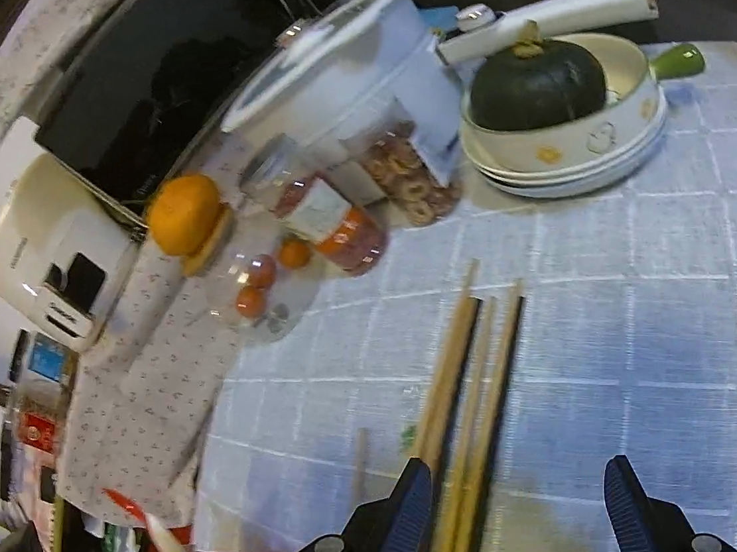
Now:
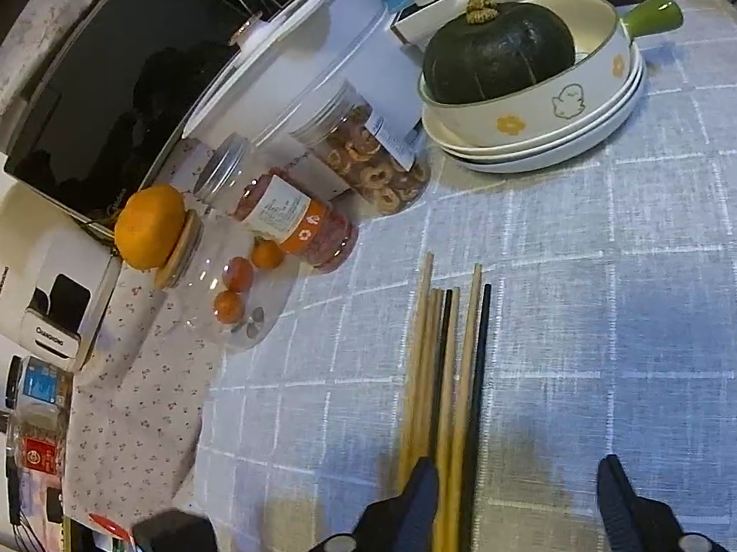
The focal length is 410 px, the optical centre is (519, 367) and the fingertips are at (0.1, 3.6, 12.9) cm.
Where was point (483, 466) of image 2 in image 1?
[507, 460]
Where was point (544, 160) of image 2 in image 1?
[574, 189]
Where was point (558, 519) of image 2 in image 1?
[574, 509]
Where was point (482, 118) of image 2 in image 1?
[523, 146]
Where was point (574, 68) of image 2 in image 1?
[608, 109]
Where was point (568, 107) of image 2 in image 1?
[600, 142]
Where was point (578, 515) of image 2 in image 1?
[593, 506]
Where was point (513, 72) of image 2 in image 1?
[554, 108]
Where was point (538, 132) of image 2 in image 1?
[572, 163]
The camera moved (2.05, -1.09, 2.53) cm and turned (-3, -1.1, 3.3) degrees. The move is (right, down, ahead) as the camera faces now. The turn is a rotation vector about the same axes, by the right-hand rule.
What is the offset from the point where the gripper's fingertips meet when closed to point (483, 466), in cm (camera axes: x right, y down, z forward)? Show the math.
Same point in image 1: (507, 460)
Lens distortion: small
With the camera's turn undone = (507, 460) rotated by (3, 1.1, -3.3) degrees = (520, 438)
Parallax in x = 520 - 483 = 37 px
Pixels from centre = 520 - 519 = 1 px
Depth = (focal length * move right - pixels from centre * move ahead) / parallax = (410 * 2.05 - 1 * 2.53) / 37 = (840.5 - 2.53) / 37 = 837.97 / 37 = 22.6 cm
Right of the camera = (x - centre x) * depth / focal length = (483 - 519) * 22.6 / 410 = -2.0 cm
Down from the camera = (y - centre y) * depth / focal length = (466 - 367) * 22.6 / 410 = 5.5 cm
From the fingertips = (right, down, depth) - fingertips = (-2.0, 5.5, 22.6) - (0.1, 3.6, 12.9) = (-2.1, 1.9, 9.7) cm
Would the fingertips close on that exact spot? no
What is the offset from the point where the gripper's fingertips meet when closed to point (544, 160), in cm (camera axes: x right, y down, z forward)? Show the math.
Same point in image 1: (574, 189)
Lens distortion: significant, but it mostly cancels in the depth
With the camera's turn undone = (574, 189) rotated by (3, 1.1, -3.3) degrees = (572, 159)
Parallax in x = 572 - 544 = 28 px
Pixels from centre = 572 - 519 = 53 px
Depth = (focal length * move right - pixels from centre * move ahead) / parallax = (410 * 2.05 - 53 * 2.53) / 28 = (840.5 - 134.09) / 28 = 706.41 / 28 = 25.2 cm
Right of the camera ≈ 1.7 cm
Down from the camera ≈ -14.0 cm
From the fingertips = (right, down, depth) - fingertips = (1.7, -14.0, 25.2) - (0.1, 3.6, 12.9) = (1.6, -17.6, 12.3) cm
Would the fingertips close on that exact spot? no
